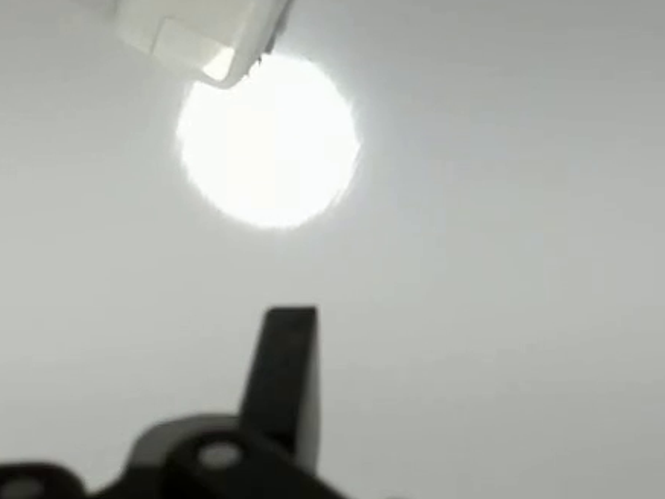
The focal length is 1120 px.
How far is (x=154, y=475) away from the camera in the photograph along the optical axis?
4.62 inches

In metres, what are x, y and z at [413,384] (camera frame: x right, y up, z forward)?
(0.031, -0.051, 0.426)

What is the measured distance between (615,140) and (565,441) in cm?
12.8

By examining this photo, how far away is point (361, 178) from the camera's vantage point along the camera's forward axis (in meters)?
0.386

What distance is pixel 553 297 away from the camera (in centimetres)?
39.0

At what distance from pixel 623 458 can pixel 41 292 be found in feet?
0.770

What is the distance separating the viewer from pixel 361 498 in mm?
464

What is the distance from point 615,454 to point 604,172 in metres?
0.119

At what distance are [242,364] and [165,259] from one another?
53mm

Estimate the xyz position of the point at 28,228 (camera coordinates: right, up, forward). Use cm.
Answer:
(-11.5, 0.8, 43.6)

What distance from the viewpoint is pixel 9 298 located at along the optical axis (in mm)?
458

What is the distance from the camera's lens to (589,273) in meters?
0.381

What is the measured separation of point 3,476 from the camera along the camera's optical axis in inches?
4.35

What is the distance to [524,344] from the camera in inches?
15.86

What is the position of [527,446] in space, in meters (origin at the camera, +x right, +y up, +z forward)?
(0.075, -0.076, 0.426)

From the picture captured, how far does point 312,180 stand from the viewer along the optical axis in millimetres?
391

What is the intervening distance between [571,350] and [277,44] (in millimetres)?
150

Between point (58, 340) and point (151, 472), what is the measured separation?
353 mm
